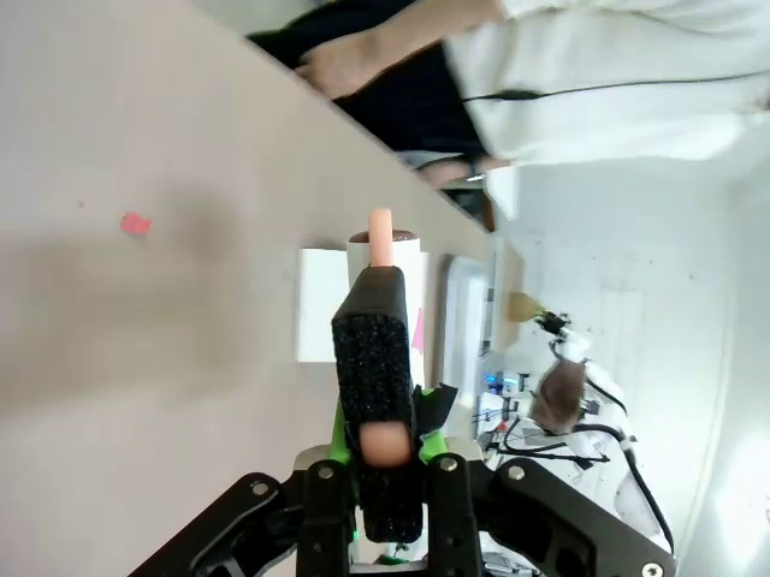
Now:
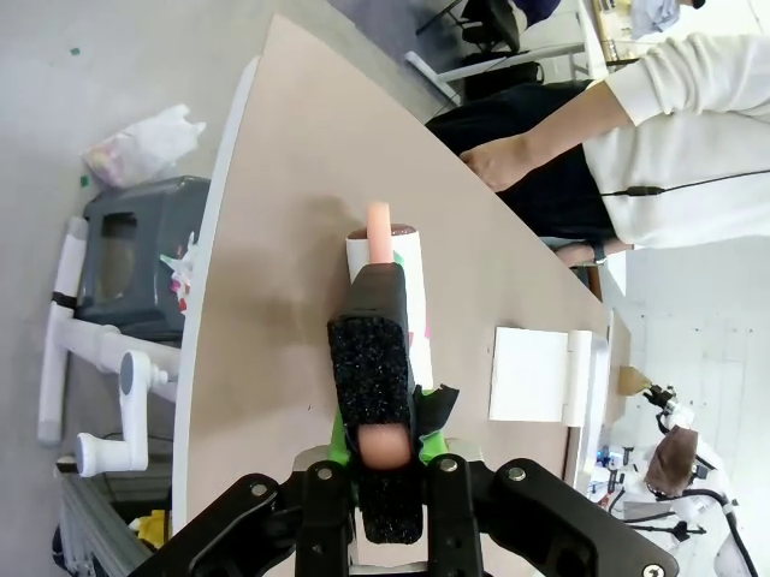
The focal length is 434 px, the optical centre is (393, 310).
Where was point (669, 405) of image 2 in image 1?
[562, 333]
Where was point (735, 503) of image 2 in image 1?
[633, 439]
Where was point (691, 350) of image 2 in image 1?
[588, 278]
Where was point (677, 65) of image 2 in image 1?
out of view
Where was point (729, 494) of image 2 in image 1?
[627, 430]
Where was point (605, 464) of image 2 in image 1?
[499, 391]
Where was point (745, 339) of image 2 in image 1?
[645, 271]
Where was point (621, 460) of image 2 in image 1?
[516, 387]
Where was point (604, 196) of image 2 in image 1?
[470, 100]
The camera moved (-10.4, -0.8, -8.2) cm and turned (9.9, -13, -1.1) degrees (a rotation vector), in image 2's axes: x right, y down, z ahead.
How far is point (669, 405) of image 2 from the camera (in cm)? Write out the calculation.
Same point in image 1: (562, 333)
Lens distortion: too large to triangulate
Depth ≈ 194.4 cm
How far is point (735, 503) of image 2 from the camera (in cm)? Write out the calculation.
Same point in image 1: (633, 439)
Lens distortion: too large to triangulate
Depth ≈ 88.0 cm
